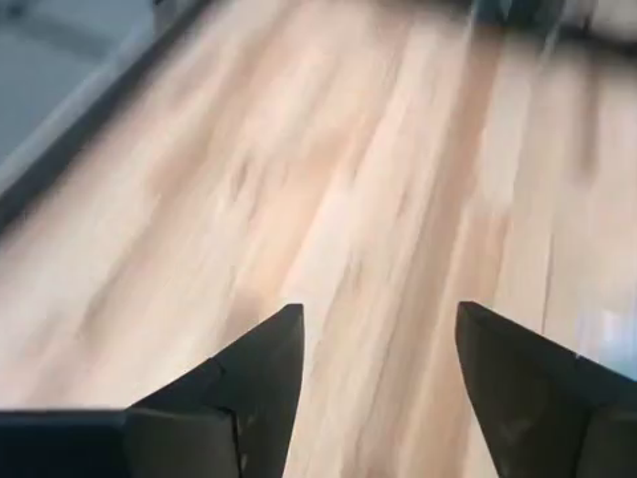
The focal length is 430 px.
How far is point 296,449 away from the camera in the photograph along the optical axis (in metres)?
0.300

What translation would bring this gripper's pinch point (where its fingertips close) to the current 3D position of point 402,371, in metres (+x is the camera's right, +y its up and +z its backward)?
(0.049, -0.083, -0.224)

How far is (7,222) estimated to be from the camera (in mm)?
373

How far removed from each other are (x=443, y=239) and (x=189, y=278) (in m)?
0.229

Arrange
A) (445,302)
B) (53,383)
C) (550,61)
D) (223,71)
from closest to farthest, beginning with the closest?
(53,383) < (445,302) < (223,71) < (550,61)

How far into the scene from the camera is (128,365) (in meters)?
0.324

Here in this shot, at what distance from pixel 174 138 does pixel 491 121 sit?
34.6cm

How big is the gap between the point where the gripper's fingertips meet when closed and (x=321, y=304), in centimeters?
25.1

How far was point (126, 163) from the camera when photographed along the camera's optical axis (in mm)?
417

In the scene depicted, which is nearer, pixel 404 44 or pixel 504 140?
pixel 504 140

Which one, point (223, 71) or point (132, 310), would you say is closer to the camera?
point (132, 310)

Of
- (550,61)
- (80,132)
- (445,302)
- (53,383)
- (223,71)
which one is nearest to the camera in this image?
(53,383)

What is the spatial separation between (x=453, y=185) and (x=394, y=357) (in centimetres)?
19.1

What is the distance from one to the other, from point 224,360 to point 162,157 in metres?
0.388

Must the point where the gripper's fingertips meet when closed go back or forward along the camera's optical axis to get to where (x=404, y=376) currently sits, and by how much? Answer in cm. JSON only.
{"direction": "forward", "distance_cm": 22.1}

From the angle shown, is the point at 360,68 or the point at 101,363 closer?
the point at 101,363

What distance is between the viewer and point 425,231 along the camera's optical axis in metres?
0.399

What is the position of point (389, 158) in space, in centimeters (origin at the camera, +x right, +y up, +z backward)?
(7.4, 8.3, -44.2)

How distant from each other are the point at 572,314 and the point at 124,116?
18.49 inches

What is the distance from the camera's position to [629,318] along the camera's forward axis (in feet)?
1.198

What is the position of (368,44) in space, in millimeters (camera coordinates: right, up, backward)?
(63, 244, -537)

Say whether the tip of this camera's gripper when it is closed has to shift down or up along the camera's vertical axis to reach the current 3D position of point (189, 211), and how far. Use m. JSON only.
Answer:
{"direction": "up", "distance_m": 0.044}

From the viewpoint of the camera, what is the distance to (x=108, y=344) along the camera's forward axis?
330mm

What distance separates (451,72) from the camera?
521 mm

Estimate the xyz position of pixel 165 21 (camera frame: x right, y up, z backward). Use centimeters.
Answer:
(-17.9, 25.4, -51.5)

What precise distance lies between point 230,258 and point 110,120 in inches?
7.97

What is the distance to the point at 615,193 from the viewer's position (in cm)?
43.8
